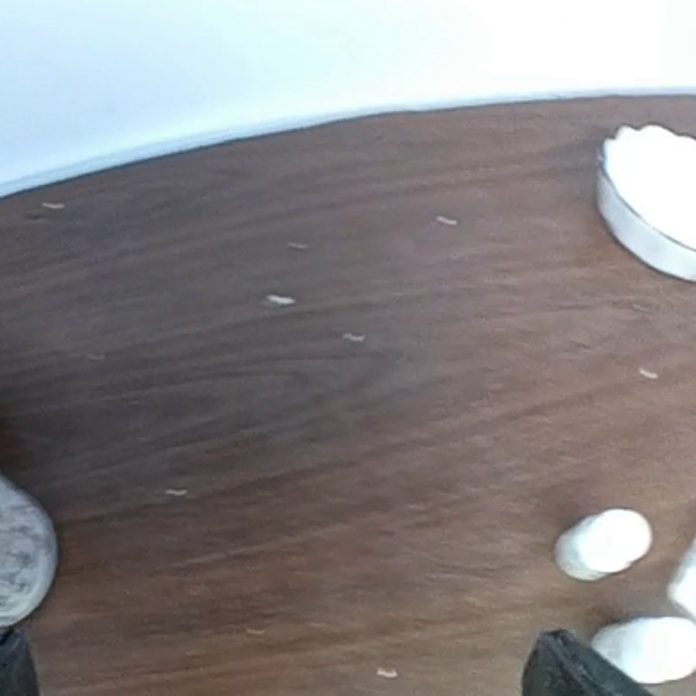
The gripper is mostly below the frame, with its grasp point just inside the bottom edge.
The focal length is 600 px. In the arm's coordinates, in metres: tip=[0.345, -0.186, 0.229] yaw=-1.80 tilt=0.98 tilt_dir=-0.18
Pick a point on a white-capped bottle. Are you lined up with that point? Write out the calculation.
White-capped bottle: at (609, 540)
Going straight down, the gripper lands at: (309, 688)
Offset right in the picture ≈ 0.148 m
Offset up in the picture ≈ 0.057 m
Picture right, in the arm's axes = (cos(yaw), sin(yaw)) = (cos(-1.80), sin(-1.80)) = (-0.227, -0.974)
Picture up, in the arm's axes = (-sin(yaw), cos(yaw)) = (0.974, -0.227)
Move = offset right × picture right + offset up × picture up = 0.148 × (-0.227, -0.974) + 0.057 × (0.974, -0.227) = (0.022, -0.157) m
New position = tip + move = (0.345, -0.186) + (0.022, -0.157) = (0.367, -0.343) m
Length of the move = √(0.022² + (-0.157)²) = 0.159 m
Lined up (within 0.02 m)? 0.159 ≥ 0.02, so no
